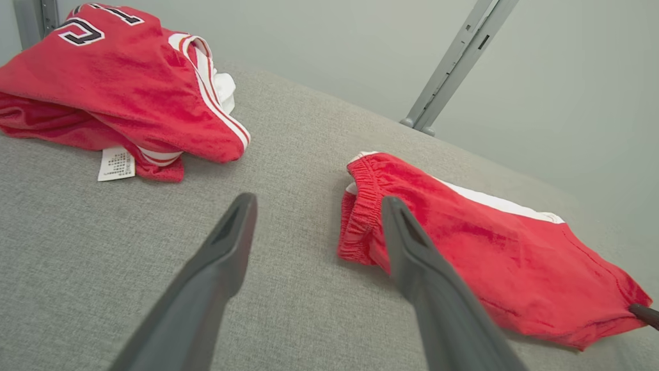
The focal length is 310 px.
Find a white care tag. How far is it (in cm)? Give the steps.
Pixel: (118, 167)
Opposite edges: (100, 165), (134, 160)
Span in the image = sqrt((134 - 100)^2 + (165 - 160)^2) = 34 px
Real span: about 2.6 cm
Distance = focal length * real span / span in the image = 310 * 2.6 / 34 = 23.7 cm
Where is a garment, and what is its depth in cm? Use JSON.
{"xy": [109, 87], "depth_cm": 21.2}
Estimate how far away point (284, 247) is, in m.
0.240
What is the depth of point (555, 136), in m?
0.865
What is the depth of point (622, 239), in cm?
48.1
